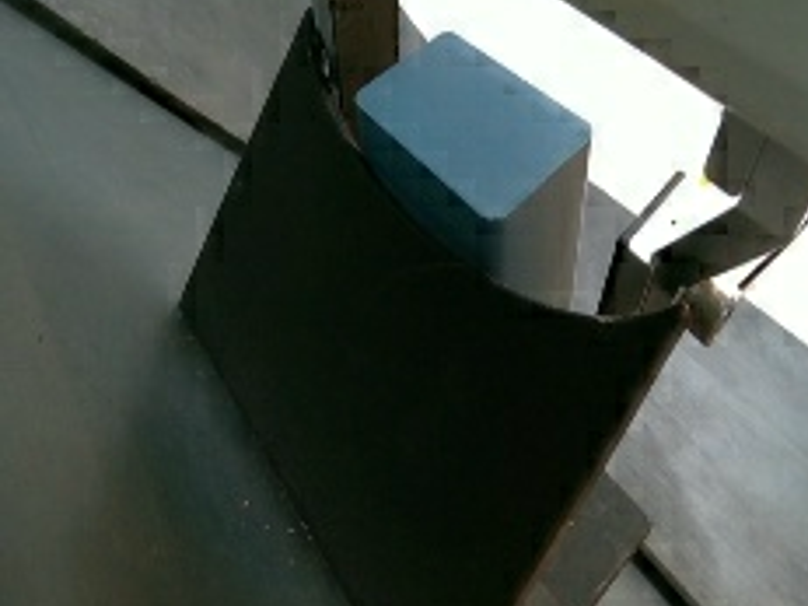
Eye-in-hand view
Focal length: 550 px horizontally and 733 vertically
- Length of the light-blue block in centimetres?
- 5.7 centimeters
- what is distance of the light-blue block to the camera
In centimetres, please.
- 11.7 centimeters
